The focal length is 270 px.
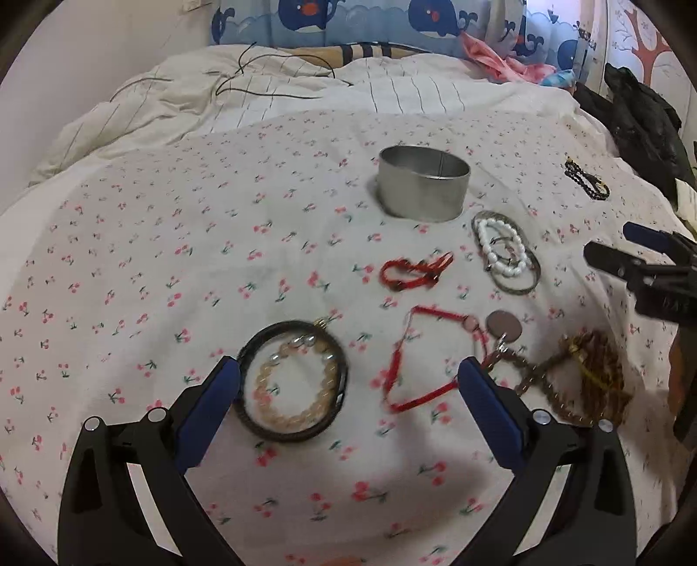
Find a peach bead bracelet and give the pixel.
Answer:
[291, 390]

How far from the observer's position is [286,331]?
17.6cm

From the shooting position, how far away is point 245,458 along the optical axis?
0.128 metres

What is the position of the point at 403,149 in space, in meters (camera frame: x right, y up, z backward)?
(0.068, 0.161, -0.284)

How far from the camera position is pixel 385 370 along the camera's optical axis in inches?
6.38

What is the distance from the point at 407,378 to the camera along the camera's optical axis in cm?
15.7

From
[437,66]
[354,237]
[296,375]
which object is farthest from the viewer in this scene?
[437,66]

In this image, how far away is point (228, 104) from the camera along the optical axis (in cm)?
51.7

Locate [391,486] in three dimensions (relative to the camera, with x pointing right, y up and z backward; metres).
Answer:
(0.024, -0.106, -0.110)

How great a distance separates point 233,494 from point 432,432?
124 mm

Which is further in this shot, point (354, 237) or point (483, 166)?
point (483, 166)

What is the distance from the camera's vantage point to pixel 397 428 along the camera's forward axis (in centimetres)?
13.9

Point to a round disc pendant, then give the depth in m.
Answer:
(504, 325), 0.172 m

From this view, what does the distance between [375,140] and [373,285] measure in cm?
26.2

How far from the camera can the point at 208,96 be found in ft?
1.604

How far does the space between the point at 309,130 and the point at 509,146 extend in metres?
0.350

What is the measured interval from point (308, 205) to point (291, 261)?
62mm

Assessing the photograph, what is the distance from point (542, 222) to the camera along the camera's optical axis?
0.789ft
